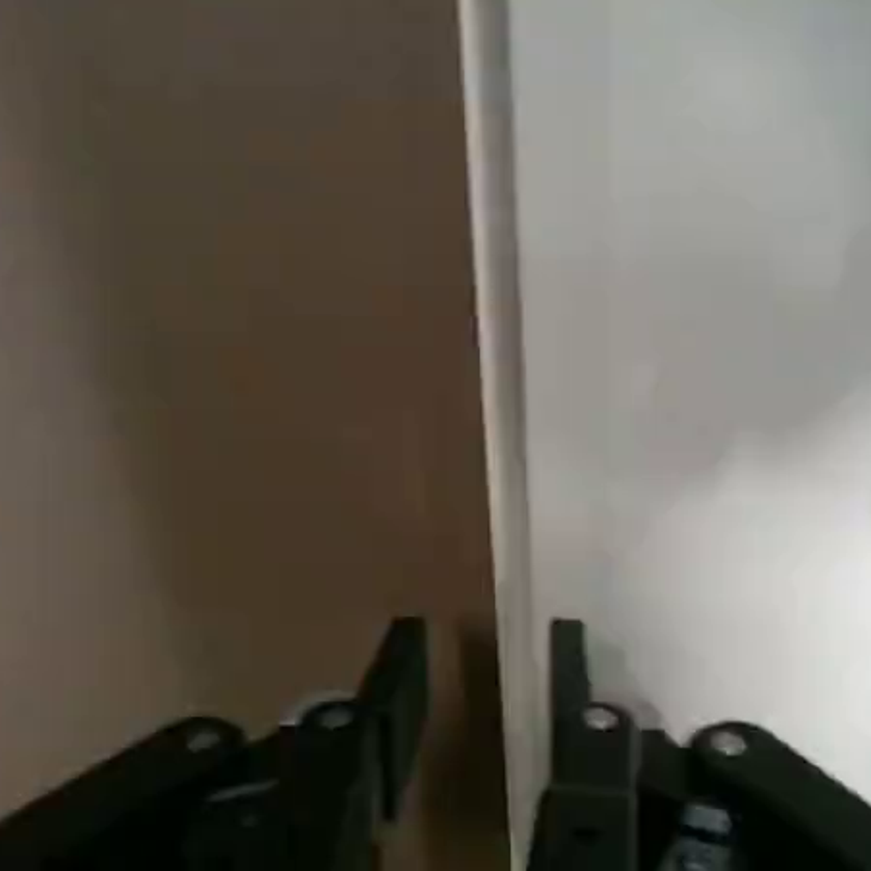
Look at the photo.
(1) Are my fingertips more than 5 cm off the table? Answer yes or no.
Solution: No.
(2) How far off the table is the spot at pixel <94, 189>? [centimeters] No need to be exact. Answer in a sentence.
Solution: It's 0 cm up.
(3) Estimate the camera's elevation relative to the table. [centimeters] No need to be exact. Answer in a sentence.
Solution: The camera is at 15 cm.
